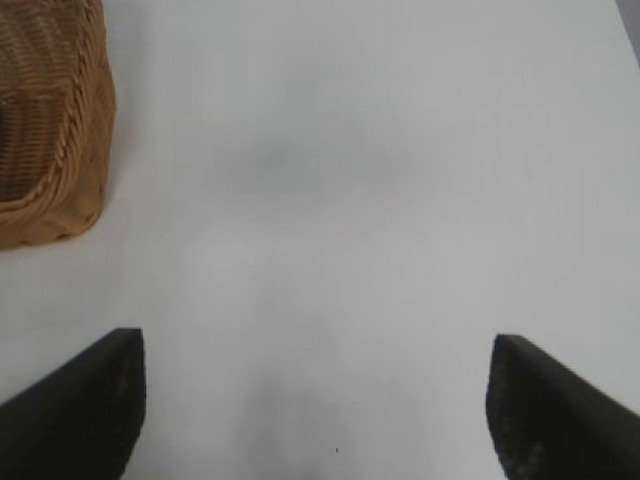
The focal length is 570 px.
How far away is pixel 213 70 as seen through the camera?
0.437 metres

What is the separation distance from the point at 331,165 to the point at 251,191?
59mm

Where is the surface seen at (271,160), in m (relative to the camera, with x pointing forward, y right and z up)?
(0.404, -0.035, 0.057)

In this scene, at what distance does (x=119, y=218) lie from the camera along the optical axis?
391 mm

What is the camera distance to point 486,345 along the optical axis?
34.4 centimetres

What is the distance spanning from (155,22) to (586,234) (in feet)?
1.193

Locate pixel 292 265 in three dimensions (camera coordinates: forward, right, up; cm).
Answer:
(37.2, -1.8, -1.7)

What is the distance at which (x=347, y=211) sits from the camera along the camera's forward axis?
386 mm

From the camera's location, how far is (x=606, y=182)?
38.9 cm

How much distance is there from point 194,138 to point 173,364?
16.4 centimetres

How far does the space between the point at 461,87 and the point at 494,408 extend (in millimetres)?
348

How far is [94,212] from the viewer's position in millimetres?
385

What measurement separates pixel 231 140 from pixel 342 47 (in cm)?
11.7

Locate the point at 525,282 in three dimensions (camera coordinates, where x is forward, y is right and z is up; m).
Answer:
(0.360, 0.129, -0.026)

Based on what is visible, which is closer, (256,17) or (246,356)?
(246,356)

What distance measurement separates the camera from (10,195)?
0.408 m

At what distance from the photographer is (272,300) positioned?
0.362m

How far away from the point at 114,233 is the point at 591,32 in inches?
15.44

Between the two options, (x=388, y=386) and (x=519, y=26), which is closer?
(x=388, y=386)

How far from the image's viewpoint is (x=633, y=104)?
16.40 inches
